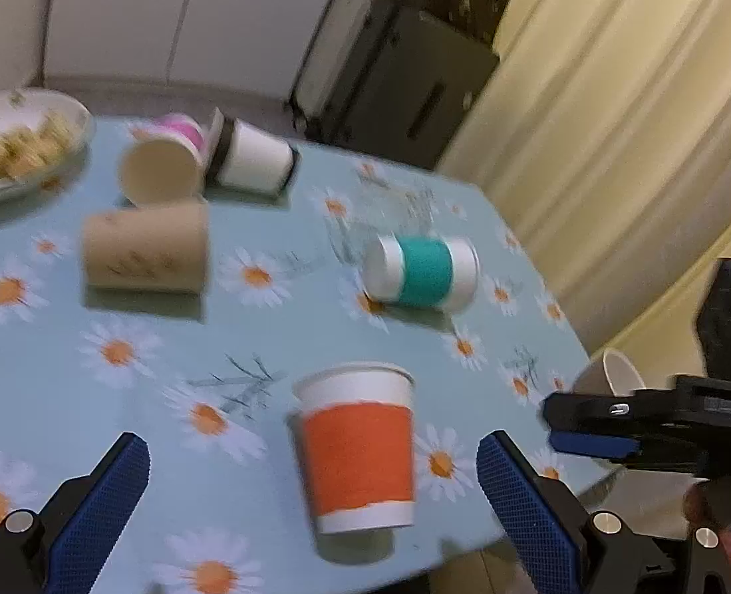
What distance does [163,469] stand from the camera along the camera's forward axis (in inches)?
7.82

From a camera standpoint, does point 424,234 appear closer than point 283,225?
No

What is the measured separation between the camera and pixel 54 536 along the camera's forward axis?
5.3 centimetres

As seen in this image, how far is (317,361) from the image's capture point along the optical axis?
0.30 meters

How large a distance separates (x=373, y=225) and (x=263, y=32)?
127.1 centimetres

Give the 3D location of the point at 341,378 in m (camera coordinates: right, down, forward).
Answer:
(-0.013, 0.045, 0.223)

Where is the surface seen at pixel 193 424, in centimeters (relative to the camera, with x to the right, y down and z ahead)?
(-10.4, 7.7, 22.6)

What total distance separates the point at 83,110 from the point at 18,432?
333mm

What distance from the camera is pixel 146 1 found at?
0.99 m

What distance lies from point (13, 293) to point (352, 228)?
0.33 metres

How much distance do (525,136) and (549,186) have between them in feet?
0.61

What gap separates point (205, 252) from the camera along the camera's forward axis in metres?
0.25

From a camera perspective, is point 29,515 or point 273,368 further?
point 273,368

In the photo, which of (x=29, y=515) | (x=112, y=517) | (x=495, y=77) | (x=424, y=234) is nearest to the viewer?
(x=29, y=515)

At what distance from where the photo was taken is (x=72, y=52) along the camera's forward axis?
3.284 feet

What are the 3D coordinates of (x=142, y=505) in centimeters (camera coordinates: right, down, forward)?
(-11.9, 11.4, 17.9)

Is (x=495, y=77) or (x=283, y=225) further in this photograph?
(x=495, y=77)

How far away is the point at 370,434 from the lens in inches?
8.23

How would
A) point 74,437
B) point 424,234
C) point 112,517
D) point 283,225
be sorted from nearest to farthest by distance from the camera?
point 112,517 < point 74,437 < point 283,225 < point 424,234

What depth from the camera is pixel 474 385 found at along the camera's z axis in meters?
0.36

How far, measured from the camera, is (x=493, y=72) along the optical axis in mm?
1159

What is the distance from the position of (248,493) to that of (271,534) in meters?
0.03

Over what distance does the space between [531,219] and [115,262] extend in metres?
1.15
